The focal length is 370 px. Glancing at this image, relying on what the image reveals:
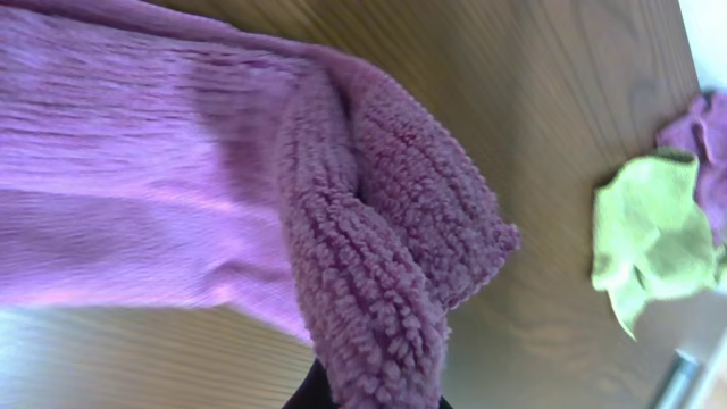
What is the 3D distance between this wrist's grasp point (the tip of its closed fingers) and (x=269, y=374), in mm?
148

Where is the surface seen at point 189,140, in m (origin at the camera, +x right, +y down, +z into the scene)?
(-0.066, -0.024, 0.141)

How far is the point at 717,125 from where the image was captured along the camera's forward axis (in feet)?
1.31

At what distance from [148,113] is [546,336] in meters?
0.40

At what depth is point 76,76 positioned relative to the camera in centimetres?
12.2

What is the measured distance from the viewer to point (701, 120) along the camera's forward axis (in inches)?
15.73

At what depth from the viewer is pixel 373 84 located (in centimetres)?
13.8

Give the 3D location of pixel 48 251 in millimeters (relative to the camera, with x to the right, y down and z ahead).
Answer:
(-114, 18, 134)

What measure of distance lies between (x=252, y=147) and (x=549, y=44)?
0.770 ft

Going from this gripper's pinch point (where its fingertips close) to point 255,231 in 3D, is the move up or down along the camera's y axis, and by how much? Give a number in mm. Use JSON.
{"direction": "up", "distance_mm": 22}

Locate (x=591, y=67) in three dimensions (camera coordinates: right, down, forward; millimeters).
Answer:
(189, -111, 299)

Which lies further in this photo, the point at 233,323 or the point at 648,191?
the point at 648,191

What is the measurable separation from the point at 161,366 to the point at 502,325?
0.893ft

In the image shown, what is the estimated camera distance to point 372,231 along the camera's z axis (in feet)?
0.29

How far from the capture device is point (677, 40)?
1.170 feet

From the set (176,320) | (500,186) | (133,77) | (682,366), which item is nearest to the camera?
(133,77)

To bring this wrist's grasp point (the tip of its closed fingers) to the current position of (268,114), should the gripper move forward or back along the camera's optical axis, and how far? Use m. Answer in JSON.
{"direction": "forward", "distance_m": 0.053}

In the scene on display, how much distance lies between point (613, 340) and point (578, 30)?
15.76 inches

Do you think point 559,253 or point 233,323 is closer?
point 233,323

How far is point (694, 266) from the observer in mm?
389

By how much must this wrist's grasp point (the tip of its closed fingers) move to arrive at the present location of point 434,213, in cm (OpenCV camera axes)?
(2.0, -3.2, 0.3)

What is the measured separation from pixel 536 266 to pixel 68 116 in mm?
345

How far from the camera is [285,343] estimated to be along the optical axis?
216 millimetres

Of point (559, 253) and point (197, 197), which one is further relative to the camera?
point (559, 253)

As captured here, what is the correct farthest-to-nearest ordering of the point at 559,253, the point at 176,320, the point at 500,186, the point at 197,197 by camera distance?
the point at 559,253 > the point at 500,186 > the point at 176,320 > the point at 197,197

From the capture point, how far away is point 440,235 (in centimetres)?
9.6

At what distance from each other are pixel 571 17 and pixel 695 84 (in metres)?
0.25
